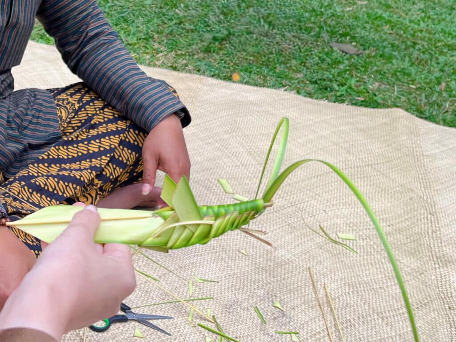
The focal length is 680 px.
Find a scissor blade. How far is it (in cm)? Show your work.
Position in the image: (153, 317)
Endpoints: (136, 315), (173, 318)
Size in pixels = sqrt((173 - 136)^2 + (318 - 315)^2) = 37 px
Real size ≈ 6.5 cm
Distance = focal length * real size / size in pixels = 680 * 6.5 / 37 = 119.5 cm
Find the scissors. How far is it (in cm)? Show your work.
Position in the image: (130, 317)
Endpoints: (90, 326), (173, 317)
Size in pixels = sqrt((173 - 90)^2 + (326 - 317)^2) = 83 px
Real size ≈ 14.5 cm
Distance = focal length * real size / size in pixels = 680 * 14.5 / 83 = 118.8 cm
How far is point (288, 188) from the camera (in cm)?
156.6
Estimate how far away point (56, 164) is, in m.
1.262
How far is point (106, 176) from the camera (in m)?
1.329
